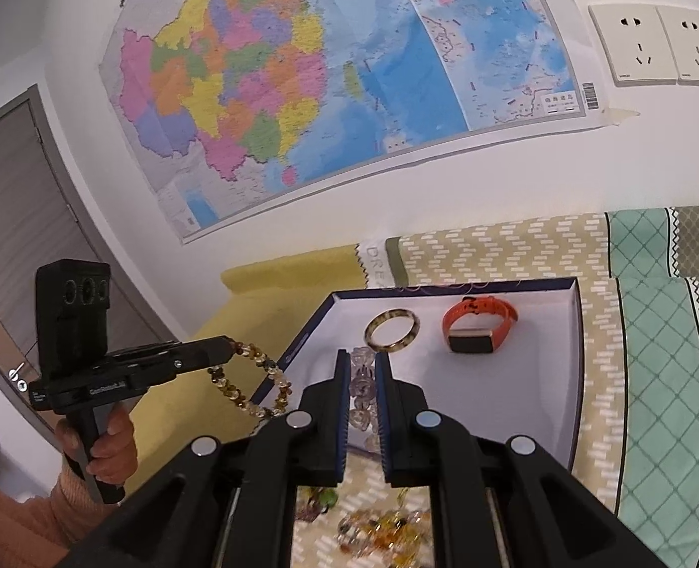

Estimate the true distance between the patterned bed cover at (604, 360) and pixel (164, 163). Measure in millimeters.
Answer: Estimated: 852 mm.
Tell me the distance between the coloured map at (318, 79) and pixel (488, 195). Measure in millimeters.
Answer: 255 mm
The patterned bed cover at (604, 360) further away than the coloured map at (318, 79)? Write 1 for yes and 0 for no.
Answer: 0
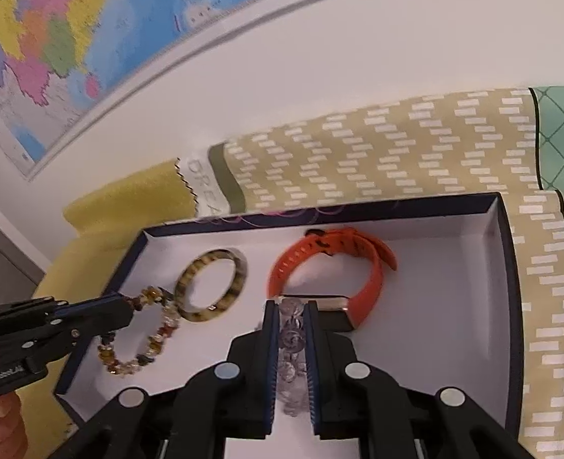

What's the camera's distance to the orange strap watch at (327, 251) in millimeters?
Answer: Close to 194 mm.
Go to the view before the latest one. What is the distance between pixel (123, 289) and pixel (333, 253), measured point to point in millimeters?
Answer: My estimate is 1327 mm.
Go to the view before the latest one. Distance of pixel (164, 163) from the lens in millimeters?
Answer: It's about 604 mm away.
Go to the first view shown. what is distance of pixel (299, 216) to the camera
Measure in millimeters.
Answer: I'd estimate 508 mm.
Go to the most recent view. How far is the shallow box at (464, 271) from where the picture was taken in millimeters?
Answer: 145 mm.
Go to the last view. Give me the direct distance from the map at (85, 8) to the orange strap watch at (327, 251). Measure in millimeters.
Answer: Looks like 340 mm.
